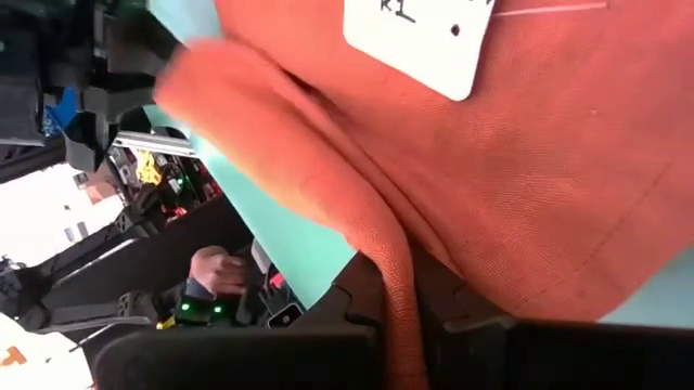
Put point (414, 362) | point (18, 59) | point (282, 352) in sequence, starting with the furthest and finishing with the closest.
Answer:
point (18, 59) > point (414, 362) > point (282, 352)

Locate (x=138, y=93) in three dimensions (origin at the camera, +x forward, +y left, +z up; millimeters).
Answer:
(239, 145, 71)

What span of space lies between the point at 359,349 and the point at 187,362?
0.056 ft

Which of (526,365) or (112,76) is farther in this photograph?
(112,76)

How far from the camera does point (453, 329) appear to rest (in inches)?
2.32

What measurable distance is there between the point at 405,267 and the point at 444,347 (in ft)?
0.081

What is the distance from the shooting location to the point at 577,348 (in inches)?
1.38

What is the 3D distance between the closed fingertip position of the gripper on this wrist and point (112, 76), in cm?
23.0

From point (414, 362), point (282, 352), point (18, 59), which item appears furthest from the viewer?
point (18, 59)

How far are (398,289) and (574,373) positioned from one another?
0.049 meters

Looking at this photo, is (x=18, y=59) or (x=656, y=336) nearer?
(x=656, y=336)

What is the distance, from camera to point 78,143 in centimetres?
24.5

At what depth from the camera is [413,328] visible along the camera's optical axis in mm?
77

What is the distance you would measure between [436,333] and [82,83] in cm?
25.6

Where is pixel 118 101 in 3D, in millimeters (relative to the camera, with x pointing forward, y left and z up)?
(231, 153, 63)

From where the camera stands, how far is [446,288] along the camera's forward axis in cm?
7.3

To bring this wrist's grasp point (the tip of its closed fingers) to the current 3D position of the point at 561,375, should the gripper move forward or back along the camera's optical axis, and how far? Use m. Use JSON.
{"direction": "back", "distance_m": 0.074}

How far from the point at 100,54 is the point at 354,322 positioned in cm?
26.0

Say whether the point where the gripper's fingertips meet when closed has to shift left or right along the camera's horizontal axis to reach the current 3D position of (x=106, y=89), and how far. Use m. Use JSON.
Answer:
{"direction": "left", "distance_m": 0.167}

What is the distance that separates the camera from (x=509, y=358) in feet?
0.139

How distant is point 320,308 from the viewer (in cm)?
6.5

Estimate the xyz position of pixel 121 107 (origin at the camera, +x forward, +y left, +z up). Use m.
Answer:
(0.235, 0.154, 0.060)

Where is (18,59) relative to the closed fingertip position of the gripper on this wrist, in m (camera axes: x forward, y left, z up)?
(0.082, 0.192, 0.094)

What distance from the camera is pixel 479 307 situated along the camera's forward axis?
0.065 m

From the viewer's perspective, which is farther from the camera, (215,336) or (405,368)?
(405,368)

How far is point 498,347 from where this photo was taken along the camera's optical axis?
1.77 inches
